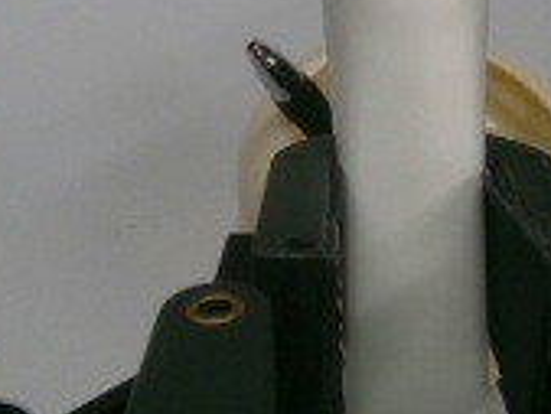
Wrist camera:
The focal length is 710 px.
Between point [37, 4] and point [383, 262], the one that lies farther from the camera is point [37, 4].
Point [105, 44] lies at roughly 0.34m from the camera.
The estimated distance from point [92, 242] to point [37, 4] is 0.14m.
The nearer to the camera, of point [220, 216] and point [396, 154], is point [396, 154].
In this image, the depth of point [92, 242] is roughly 0.28m.
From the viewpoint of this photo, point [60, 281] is 0.27m away.
